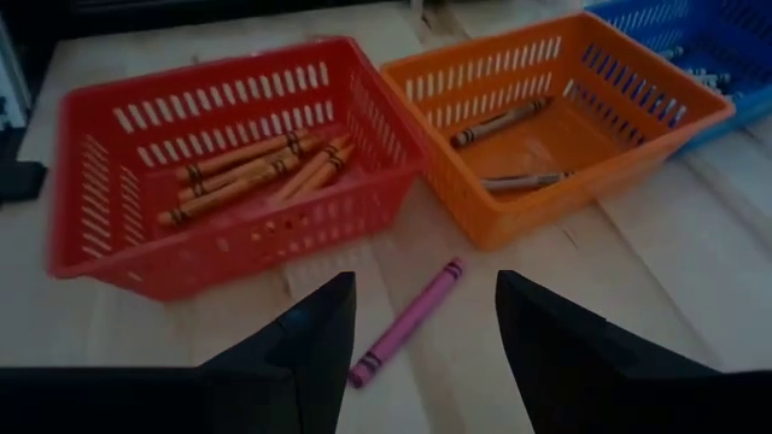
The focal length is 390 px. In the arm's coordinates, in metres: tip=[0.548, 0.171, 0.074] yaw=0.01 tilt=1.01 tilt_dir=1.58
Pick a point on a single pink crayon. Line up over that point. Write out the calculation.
Single pink crayon: pixel (404, 322)
Spot straight below the gripper: (413, 370)
Offset right in the picture ~ -0.004 m
Offset up in the picture ~ 0.021 m
Picture right, in the arm's axes = (cos(yaw), sin(yaw)) = (cos(0.01), sin(0.01)) = (1.000, 0.010)
Picture up, in the arm's axes = (-sin(yaw), cos(yaw)) = (-0.010, 1.000)
Move = offset right * picture right + offset up * picture up = -0.004 * (1.000, 0.010) + 0.021 * (-0.010, 1.000) = (-0.004, 0.021) m
Target = tip + move = (0.548, 0.171) + (-0.004, 0.021) = (0.544, 0.192) m
Distance to move = sqrt((-0.004)**2 + 0.021**2) = 0.021 m
Lined up before moving (within 0.02 m)? 0.021 >= 0.02, so no
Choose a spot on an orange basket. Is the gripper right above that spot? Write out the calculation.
Orange basket: pixel (548, 121)
Spot straight below the gripper: (413, 370)
Offset right in the picture ~ 0.100 m
Offset up in the picture ~ 0.171 m
Picture right, in the arm's axes = (cos(yaw), sin(yaw)) = (cos(0.01), sin(0.01)) = (1.000, 0.010)
Picture up, in the arm's axes = (-sin(yaw), cos(yaw)) = (-0.010, 1.000)
Move = offset right * picture right + offset up * picture up = 0.100 * (1.000, 0.010) + 0.171 * (-0.010, 1.000) = (0.098, 0.172) m
Target = tip + move = (0.548, 0.171) + (0.098, 0.172) = (0.646, 0.343) m
Distance to move = sqrt(0.098**2 + 0.172**2) = 0.198 m
Lined up (within 0.02 m)? 0.198 >= 0.02, so no
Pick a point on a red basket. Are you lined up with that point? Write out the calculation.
Red basket: pixel (230, 181)
Spot straight below the gripper: (413, 370)
Offset right in the picture ~ -0.103 m
Offset up in the picture ~ 0.101 m
Picture right, in the arm's axes = (cos(yaw), sin(yaw)) = (cos(0.01), sin(0.01)) = (1.000, 0.010)
Picture up, in the arm's axes = (-sin(yaw), cos(yaw)) = (-0.010, 1.000)
Move = offset right * picture right + offset up * picture up = -0.103 * (1.000, 0.010) + 0.101 * (-0.010, 1.000) = (-0.104, 0.100) m
Target = tip + move = (0.548, 0.171) + (-0.104, 0.100) = (0.444, 0.271) m
Distance to move = sqrt((-0.104)**2 + 0.100**2) = 0.144 m
Lined up (within 0.02 m)? 0.144 >= 0.02, so no
